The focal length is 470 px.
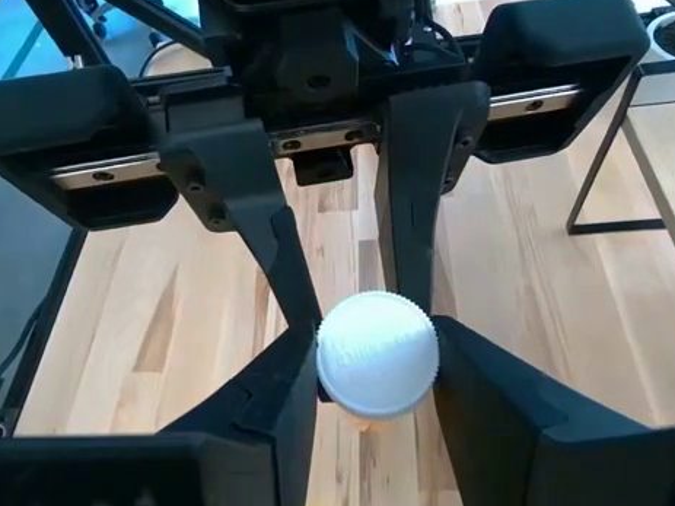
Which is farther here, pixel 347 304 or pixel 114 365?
pixel 114 365

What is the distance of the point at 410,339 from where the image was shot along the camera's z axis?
9.7 cm

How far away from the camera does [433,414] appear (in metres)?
0.377

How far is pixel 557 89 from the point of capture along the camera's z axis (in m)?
0.144

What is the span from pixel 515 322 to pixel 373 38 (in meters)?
0.329

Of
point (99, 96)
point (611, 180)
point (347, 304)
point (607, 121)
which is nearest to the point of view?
point (347, 304)

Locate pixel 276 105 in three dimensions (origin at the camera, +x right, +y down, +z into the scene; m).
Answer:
(-0.018, -0.045, 0.143)

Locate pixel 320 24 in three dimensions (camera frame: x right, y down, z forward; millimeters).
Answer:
(-5, -64, 131)

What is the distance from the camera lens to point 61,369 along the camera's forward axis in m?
0.447

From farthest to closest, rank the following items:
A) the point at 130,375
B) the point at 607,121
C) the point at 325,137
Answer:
the point at 607,121
the point at 130,375
the point at 325,137

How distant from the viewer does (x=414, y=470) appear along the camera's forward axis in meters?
0.357

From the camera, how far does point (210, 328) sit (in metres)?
0.449

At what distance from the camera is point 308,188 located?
0.528 metres

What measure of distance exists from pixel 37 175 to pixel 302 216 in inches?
14.66

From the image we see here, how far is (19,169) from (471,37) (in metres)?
0.587

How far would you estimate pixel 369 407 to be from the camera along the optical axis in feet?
0.306

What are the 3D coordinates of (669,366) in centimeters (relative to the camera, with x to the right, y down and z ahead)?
(26.2, 9.0, 37.1)

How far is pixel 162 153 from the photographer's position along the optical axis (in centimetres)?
13.3

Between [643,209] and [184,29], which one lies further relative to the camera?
[184,29]

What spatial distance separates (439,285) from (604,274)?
0.145m

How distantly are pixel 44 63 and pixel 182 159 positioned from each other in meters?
2.784

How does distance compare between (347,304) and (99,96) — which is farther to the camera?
(99,96)

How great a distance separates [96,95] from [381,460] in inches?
12.89
